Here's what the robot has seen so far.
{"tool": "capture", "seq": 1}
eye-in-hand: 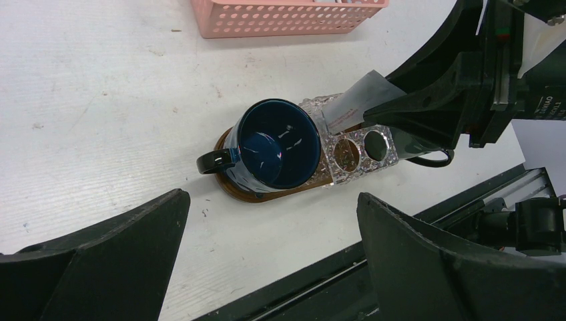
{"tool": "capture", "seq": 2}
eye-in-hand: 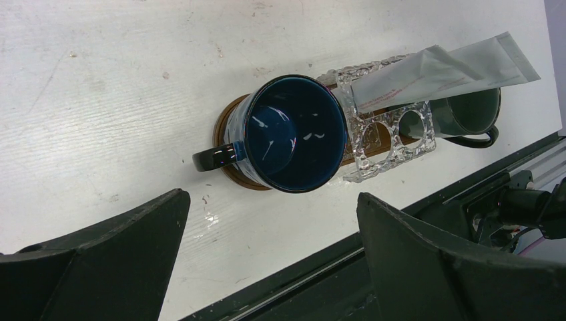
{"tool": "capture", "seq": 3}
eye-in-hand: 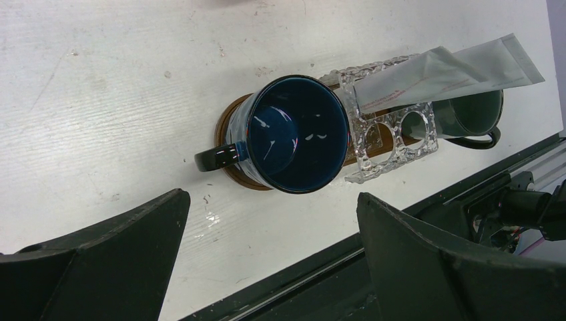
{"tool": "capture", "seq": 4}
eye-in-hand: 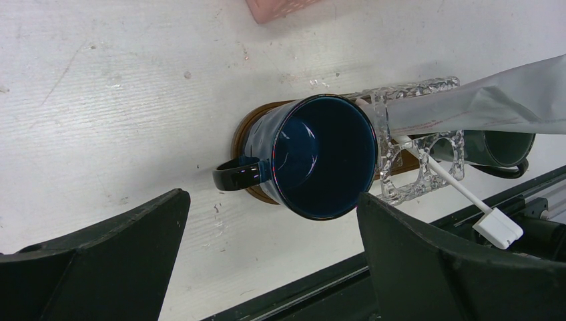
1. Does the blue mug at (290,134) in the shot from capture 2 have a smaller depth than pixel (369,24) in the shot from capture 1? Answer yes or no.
Yes
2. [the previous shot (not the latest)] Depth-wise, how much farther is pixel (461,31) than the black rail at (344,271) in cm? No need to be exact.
~9 centimeters
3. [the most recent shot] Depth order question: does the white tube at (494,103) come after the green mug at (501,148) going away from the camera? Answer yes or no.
No
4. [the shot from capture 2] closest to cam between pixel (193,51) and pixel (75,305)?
Pixel (75,305)
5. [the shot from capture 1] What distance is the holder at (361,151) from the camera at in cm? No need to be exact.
~33 centimeters
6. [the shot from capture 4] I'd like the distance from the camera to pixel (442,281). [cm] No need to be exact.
~7 centimeters
